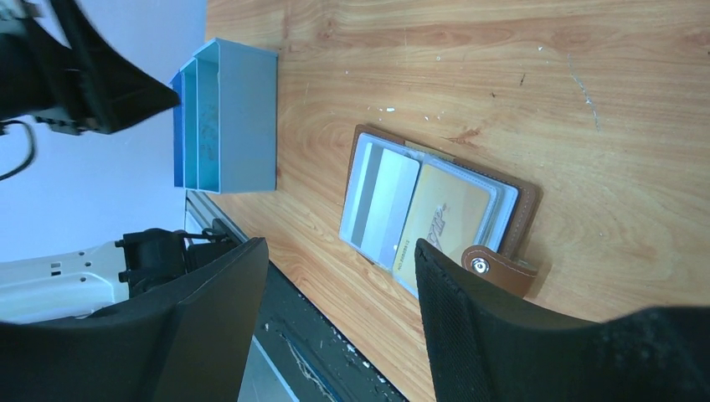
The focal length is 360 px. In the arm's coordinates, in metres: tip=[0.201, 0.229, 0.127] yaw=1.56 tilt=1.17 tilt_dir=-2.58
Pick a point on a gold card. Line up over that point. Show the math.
Gold card: pixel (450, 203)
Where the gripper would land: (476, 234)
Offset right in the image ≈ -0.019 m
Offset up in the image ≈ 0.018 m
Image right, in the arm's axes = (cos(yaw), sin(yaw)) = (cos(1.56), sin(1.56)) = (0.011, 1.000)
Image up, in the arm's axes = (-sin(yaw), cos(yaw)) = (-1.000, 0.011)
Move = offset right × image right + offset up × image up = -0.019 × (0.011, 1.000) + 0.018 × (-1.000, 0.011) = (-0.018, -0.019) m
New position = tip + move = (0.201, 0.229) + (-0.018, -0.019) = (0.183, 0.210) m
Distance to move = √((-0.018)² + (-0.019)²) = 0.026 m
Lined up before the move (within 0.02 m)? 0.026 ≥ 0.02, so no
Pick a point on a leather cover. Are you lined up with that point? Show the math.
Leather cover: pixel (509, 275)
Where the gripper would land: (476, 234)
Offset right in the image ≈ 0.023 m
Offset up in the image ≈ -0.021 m
Image right, in the arm's axes = (cos(yaw), sin(yaw)) = (cos(1.56), sin(1.56)) = (0.011, 1.000)
Image up, in the arm's axes = (-sin(yaw), cos(yaw)) = (-1.000, 0.011)
Move = offset right × image right + offset up × image up = 0.023 × (0.011, 1.000) + (-0.021) × (-1.000, 0.011) = (0.021, 0.023) m
New position = tip + move = (0.201, 0.229) + (0.021, 0.023) = (0.222, 0.252) m
Distance to move = √(0.021² + 0.023²) = 0.031 m
Lined up (within 0.02 m)? 0.031 ≥ 0.02, so no
